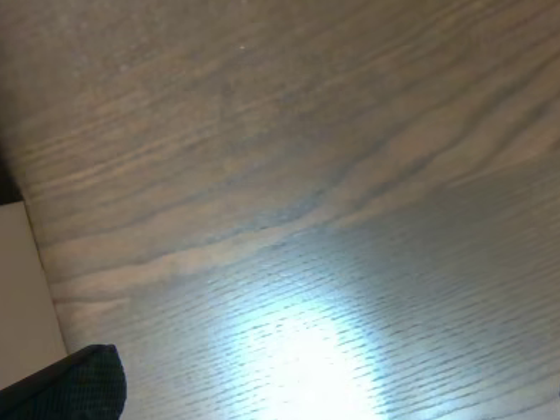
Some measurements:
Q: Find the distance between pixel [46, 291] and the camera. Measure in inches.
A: ~12in.
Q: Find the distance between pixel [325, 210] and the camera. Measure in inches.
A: ~11in.
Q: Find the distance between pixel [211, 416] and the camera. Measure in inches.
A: ~13in.
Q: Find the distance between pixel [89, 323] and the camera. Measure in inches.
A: ~13in.
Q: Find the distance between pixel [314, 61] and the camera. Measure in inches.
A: ~11in.
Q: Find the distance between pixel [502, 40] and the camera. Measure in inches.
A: ~10in.
